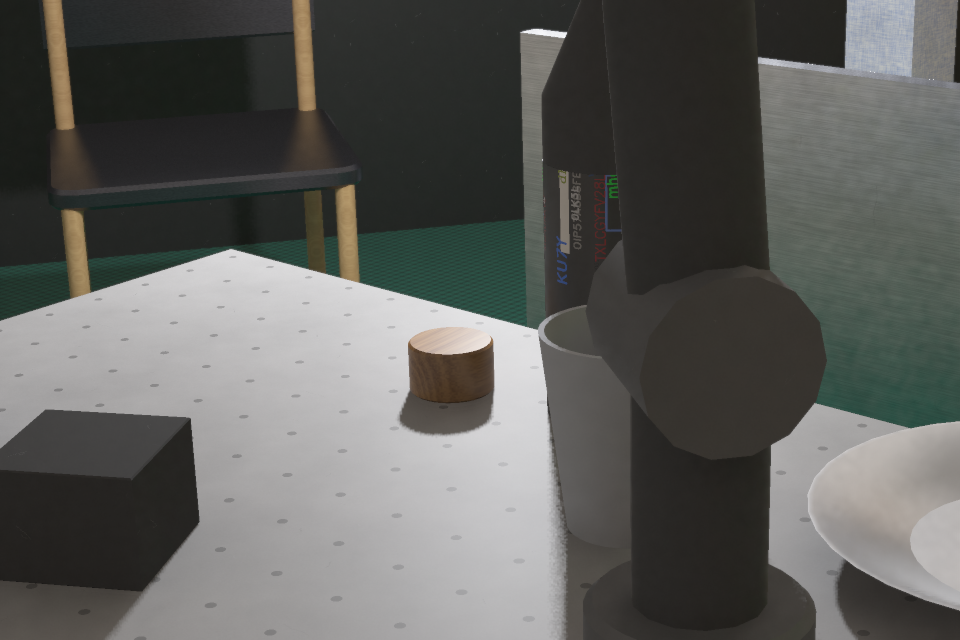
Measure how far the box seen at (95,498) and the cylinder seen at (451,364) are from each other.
278 millimetres
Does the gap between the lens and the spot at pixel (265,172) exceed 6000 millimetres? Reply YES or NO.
NO
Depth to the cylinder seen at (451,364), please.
1081 millimetres
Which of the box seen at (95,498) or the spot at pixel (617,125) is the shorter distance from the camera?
the spot at pixel (617,125)
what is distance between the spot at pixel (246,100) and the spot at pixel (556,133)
2839 millimetres
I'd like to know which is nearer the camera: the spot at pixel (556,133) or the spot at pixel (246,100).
the spot at pixel (556,133)
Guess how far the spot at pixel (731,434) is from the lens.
711 millimetres
